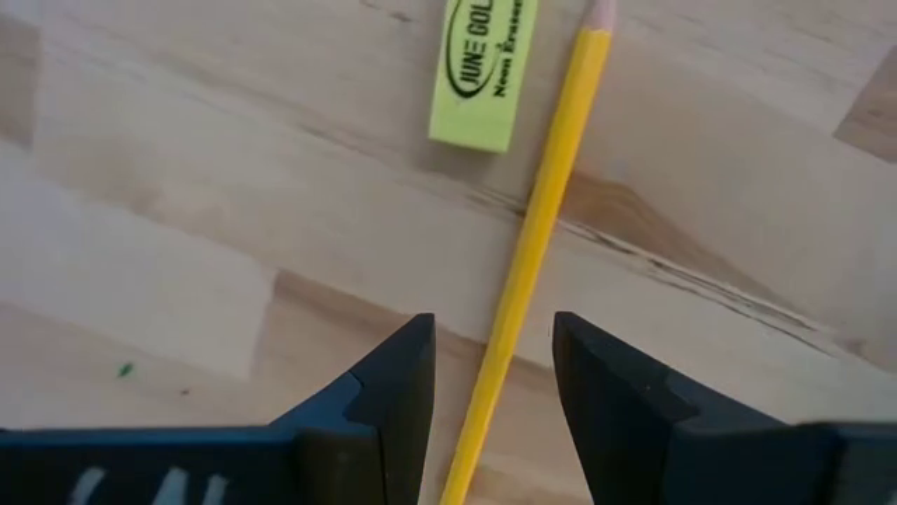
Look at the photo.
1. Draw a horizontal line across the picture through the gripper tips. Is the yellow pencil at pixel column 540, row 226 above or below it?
above
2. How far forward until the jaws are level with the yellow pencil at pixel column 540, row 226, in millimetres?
15mm
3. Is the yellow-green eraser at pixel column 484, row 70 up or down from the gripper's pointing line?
up
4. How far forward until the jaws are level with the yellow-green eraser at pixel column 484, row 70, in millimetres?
16mm
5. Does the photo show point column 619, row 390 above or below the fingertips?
below
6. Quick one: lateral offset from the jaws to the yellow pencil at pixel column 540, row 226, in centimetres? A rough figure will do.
right by 1cm
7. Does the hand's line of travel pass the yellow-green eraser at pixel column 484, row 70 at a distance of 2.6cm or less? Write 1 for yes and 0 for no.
0
